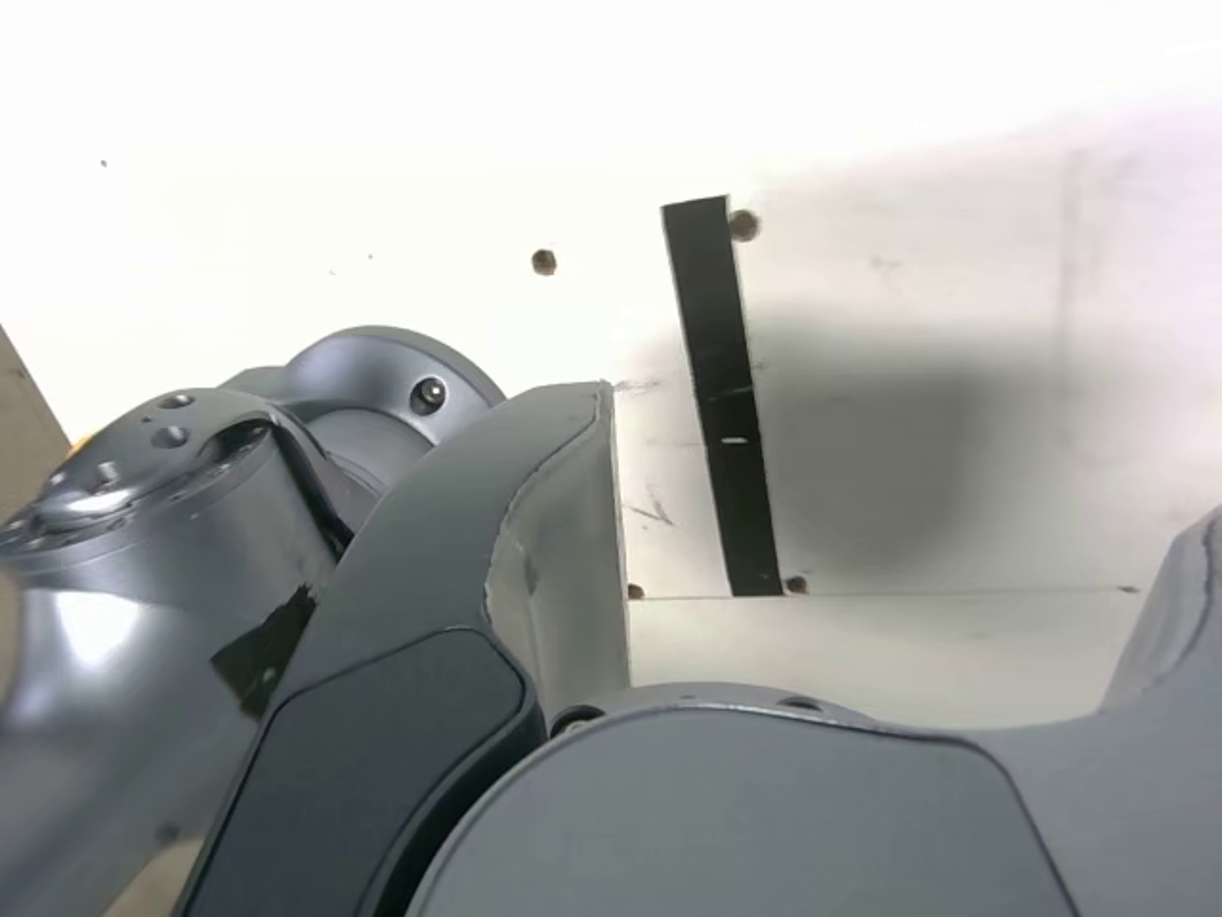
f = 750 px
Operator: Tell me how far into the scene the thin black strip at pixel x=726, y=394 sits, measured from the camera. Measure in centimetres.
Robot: Somewhere near 25.0 cm.
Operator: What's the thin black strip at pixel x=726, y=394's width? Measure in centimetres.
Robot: Probably around 1.9 cm.
